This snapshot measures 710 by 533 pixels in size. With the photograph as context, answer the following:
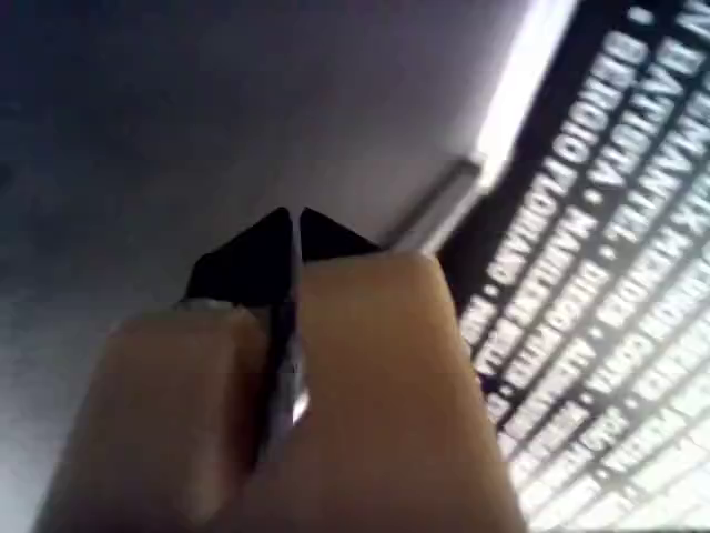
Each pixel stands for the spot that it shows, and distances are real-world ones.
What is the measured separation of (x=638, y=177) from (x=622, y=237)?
0.070m

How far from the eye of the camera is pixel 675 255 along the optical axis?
0.582 meters

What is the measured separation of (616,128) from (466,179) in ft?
0.503

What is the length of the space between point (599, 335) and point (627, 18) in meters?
0.355

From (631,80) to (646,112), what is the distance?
0.033 m

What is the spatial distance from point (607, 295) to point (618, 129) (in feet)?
0.640

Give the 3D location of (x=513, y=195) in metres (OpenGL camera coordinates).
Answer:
(0.171, 0.105, -0.656)

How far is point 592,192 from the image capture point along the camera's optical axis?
597 millimetres

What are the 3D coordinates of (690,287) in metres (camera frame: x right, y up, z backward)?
(0.339, 0.001, -0.589)

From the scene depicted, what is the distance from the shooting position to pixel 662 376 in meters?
0.666

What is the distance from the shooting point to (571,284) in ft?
2.211

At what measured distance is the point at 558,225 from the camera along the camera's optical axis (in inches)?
25.30

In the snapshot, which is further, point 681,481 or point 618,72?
point 681,481

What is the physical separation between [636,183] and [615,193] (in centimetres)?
2.4

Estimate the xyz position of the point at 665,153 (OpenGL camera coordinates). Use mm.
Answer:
(284, 127, -535)

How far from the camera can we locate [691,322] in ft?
1.998

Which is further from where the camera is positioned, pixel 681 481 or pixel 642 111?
pixel 681 481

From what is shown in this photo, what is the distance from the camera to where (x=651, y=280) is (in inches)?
24.05

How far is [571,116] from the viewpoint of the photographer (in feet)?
1.860

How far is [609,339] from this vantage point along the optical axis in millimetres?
681
